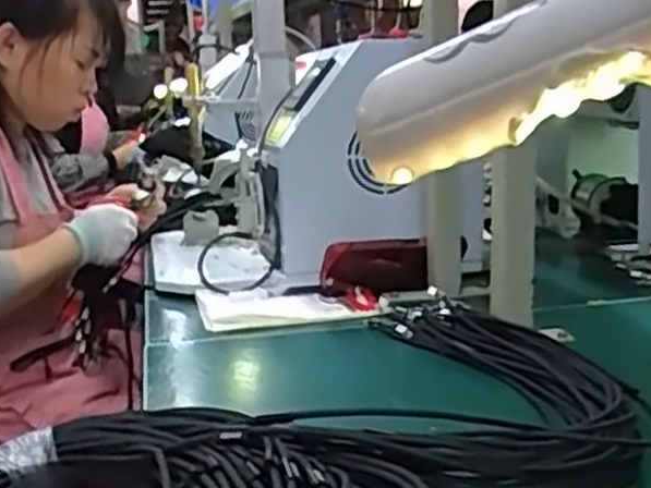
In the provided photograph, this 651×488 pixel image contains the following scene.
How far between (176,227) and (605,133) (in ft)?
2.11

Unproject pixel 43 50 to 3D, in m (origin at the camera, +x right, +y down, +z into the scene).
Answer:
(-0.383, -0.262, 1.135)

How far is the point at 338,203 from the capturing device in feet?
3.48

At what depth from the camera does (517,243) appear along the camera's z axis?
3.946 feet

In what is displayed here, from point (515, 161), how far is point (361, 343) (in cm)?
38.5

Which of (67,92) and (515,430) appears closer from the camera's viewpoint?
(515,430)

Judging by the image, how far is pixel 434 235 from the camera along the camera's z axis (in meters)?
1.02

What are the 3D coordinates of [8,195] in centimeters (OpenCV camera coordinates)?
(-41.6, -6.4, 109.7)

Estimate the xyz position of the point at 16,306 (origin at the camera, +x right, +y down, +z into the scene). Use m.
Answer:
(-0.404, 0.082, 1.097)

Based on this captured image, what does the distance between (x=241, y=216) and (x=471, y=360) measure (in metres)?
0.65

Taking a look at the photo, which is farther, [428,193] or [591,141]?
[591,141]

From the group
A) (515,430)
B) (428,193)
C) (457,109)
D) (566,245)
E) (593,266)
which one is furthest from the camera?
(566,245)

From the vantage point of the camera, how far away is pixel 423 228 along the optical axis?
102.7 centimetres

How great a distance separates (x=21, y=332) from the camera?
109.8cm

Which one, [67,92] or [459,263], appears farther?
[67,92]

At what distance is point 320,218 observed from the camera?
108.5cm

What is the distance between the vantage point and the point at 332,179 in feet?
3.41

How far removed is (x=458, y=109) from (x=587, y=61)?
0.02 meters

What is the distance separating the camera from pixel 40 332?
1.10 metres

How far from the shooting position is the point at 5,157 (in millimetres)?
1125

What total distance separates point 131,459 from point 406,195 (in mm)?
580

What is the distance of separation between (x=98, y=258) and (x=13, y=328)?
141 millimetres

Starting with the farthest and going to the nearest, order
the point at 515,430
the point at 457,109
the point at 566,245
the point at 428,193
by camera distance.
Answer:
the point at 566,245 → the point at 428,193 → the point at 515,430 → the point at 457,109
